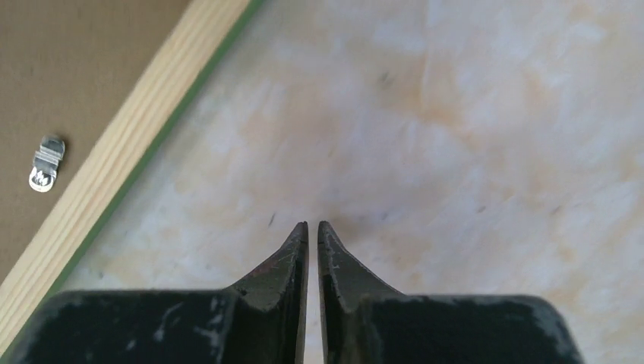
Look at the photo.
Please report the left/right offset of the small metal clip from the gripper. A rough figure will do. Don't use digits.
Left: four inches
